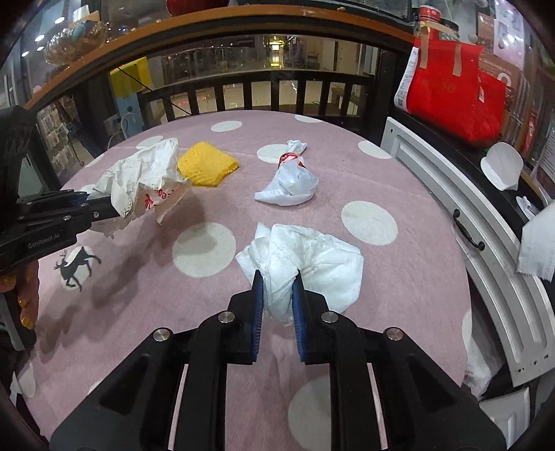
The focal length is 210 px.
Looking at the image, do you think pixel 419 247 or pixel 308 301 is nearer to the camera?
pixel 308 301

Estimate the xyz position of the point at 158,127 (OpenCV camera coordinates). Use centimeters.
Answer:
(-33.5, -27.3, 48.0)

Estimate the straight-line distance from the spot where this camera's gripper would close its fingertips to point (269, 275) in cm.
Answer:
1.1

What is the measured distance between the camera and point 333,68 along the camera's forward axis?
91.6 cm

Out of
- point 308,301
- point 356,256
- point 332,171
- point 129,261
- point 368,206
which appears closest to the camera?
point 308,301

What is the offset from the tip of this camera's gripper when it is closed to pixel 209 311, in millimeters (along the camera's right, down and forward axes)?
(-59, 35, 33)

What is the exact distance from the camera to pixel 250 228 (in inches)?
8.87

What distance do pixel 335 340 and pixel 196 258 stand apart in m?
0.167

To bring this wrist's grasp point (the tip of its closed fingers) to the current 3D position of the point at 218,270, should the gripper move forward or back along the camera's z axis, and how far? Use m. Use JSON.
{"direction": "forward", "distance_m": 0.060}

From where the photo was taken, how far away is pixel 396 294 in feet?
0.551

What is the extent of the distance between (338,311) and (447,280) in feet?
0.494

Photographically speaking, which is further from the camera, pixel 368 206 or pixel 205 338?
pixel 368 206

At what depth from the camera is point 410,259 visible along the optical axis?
19.3 cm

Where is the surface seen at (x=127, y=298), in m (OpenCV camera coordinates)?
(-0.149, 0.072, 0.162)

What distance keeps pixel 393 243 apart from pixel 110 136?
3.732 ft

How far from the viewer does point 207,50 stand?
30.19 inches

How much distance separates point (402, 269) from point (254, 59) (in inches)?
44.49

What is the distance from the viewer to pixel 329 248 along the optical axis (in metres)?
0.140

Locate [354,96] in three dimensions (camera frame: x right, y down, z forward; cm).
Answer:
(44.5, -75.7, 103.0)

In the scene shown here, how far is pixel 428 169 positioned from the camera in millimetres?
413

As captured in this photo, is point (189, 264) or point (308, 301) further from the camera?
point (189, 264)

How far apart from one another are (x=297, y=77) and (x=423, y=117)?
0.744 metres

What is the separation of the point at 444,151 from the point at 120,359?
0.643m

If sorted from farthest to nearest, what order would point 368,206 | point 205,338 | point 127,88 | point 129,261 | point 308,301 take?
point 127,88
point 368,206
point 129,261
point 308,301
point 205,338

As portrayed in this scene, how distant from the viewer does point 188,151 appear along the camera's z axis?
0.301m

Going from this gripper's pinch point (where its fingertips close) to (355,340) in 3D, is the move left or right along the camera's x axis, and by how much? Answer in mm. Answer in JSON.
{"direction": "right", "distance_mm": 26}

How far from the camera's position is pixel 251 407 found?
4.31 inches
